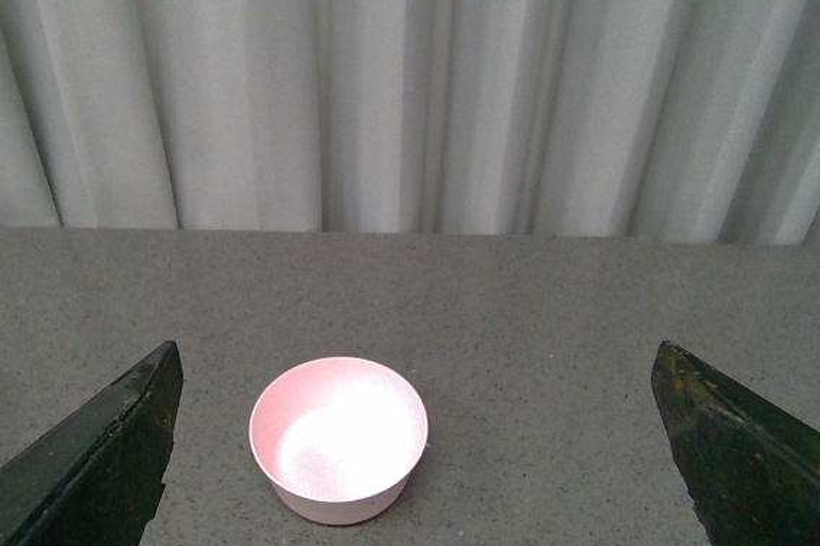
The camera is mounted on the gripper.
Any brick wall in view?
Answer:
No
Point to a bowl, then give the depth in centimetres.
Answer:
<339, 438>, 43.5 cm
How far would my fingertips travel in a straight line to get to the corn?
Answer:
No corn in view, so I can't say.
